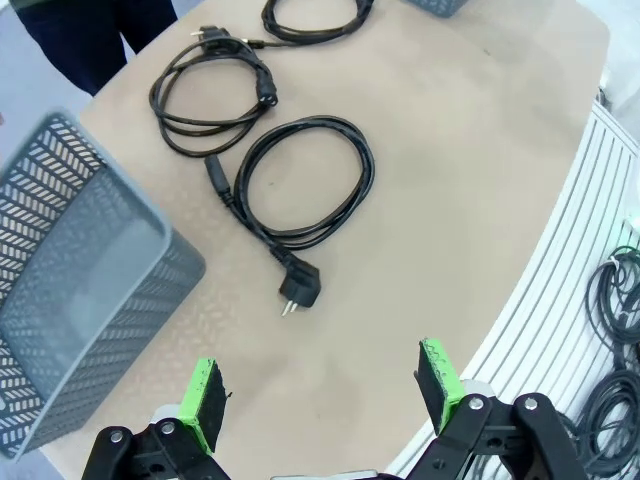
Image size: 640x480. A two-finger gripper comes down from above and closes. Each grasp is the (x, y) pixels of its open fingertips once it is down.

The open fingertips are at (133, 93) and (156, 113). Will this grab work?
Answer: No

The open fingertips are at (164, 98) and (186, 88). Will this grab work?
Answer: No

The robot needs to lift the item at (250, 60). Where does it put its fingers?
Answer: [[237, 70], [267, 59]]

